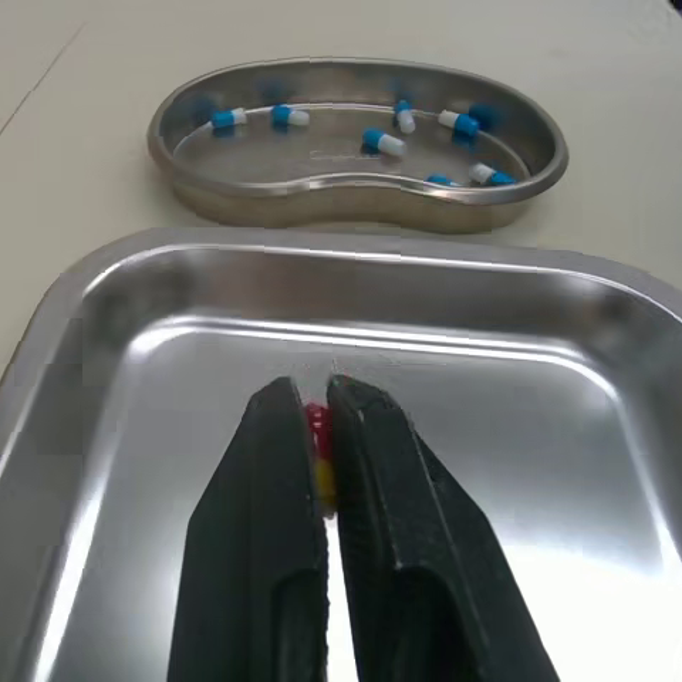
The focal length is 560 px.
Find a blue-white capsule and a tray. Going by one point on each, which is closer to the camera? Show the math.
Blue-white capsule: at (375, 141), depth: about 26.8 cm
Tray: at (553, 375), depth: about 18.7 cm
Depths: 18.7 < 26.8
Closer: tray
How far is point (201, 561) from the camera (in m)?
0.062
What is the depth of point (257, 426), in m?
0.076
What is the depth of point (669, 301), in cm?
17.5
